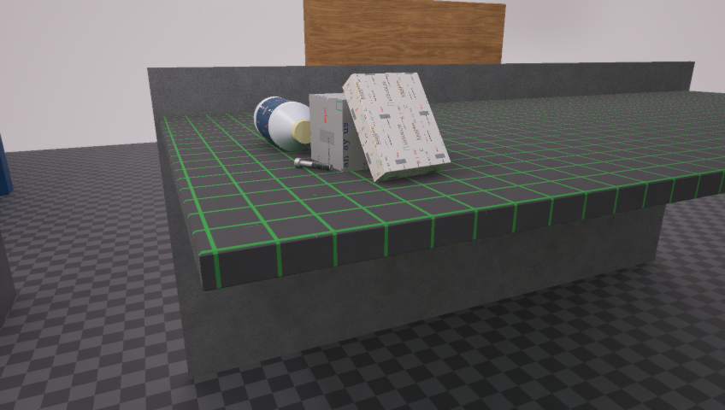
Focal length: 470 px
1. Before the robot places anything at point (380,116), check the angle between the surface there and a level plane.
55 deg
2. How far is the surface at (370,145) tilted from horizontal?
90 deg
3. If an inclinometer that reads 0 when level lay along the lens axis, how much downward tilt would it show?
18 deg
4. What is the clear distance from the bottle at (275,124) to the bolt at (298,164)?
5.1 cm
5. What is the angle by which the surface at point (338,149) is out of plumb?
0 deg
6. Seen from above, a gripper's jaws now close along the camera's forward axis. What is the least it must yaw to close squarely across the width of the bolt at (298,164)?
30 deg
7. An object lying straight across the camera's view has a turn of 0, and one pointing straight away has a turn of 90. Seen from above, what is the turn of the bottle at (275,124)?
65 deg
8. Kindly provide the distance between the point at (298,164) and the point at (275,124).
10.3 cm
